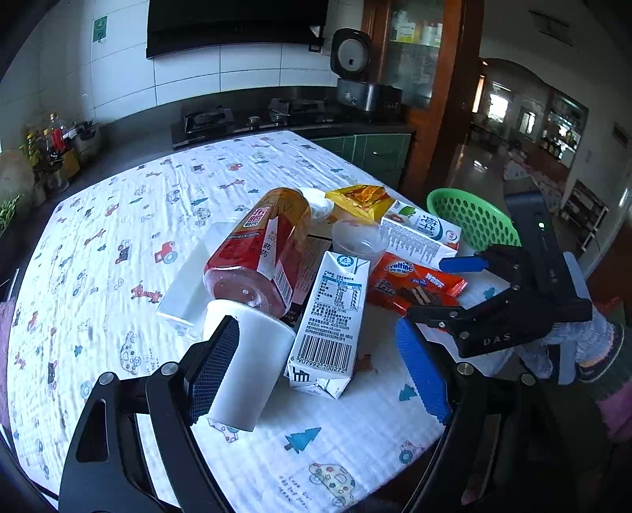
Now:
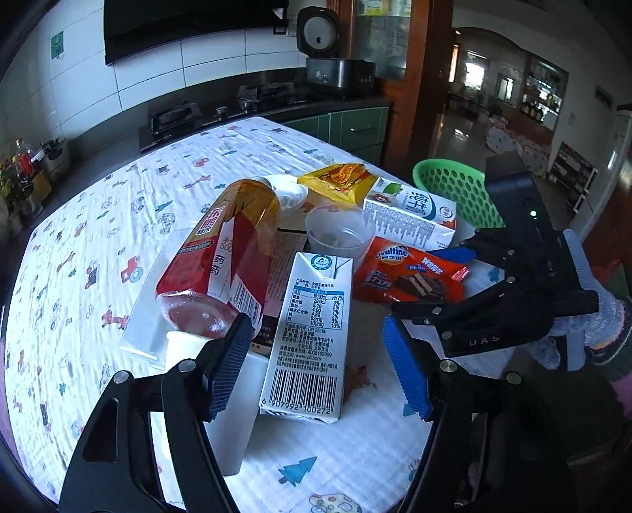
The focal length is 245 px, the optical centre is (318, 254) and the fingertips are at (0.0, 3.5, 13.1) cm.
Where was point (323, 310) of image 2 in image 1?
[344, 295]
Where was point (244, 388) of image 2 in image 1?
[272, 352]
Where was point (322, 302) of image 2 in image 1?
[344, 290]
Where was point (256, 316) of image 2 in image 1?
[288, 298]
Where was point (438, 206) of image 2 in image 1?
[445, 230]
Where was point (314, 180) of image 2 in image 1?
[340, 196]
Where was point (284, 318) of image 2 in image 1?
[313, 298]
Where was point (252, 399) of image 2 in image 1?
[277, 363]
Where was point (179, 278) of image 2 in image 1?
[231, 257]
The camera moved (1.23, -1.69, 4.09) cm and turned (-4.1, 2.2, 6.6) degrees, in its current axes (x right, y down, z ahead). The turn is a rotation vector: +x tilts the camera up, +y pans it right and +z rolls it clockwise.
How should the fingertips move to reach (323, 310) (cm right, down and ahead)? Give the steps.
In image 1: (344, 295)
Lens distortion: small
With the camera's turn undone = (344, 295) rotated by (4.1, -2.2, -6.6) degrees = (338, 274)
Parallax in y = 274 - 310 = -36 px
Pixels from centre = 274 - 254 = 20 px
Depth = (focal length * move down - pixels from centre * move ahead) / parallax = (245 * (-1.69) - 20 * 4.09) / (-36) = (-414.05 - 81.8) / (-36) = -495.85 / (-36) = 13.8 cm
Right of the camera = (x - centre x) * depth / focal length = (323 - 318) * 13.8 / 245 = 0.3 cm
Down from the camera = (y - centre y) * depth / focal length = (310 - 254) * 13.8 / 245 = 3.2 cm
Offset = (right, down, depth) - fingertips = (0.3, 3.2, 13.8) - (0.0, 3.5, 13.1) = (0.3, -0.3, 0.7) cm
Between the fingers? maybe
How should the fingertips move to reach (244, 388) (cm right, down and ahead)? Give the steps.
In image 1: (272, 352)
Lens distortion: too large to triangulate
Estimated depth ≈ 12.1 cm
Right of the camera ≈ -4.2 cm
Down from the camera ≈ 7.7 cm
Offset = (right, down, depth) - fingertips = (-4.2, 7.7, 12.1) - (0.0, 3.5, 13.1) = (-4.2, 4.2, -1.0) cm
Between the fingers? no
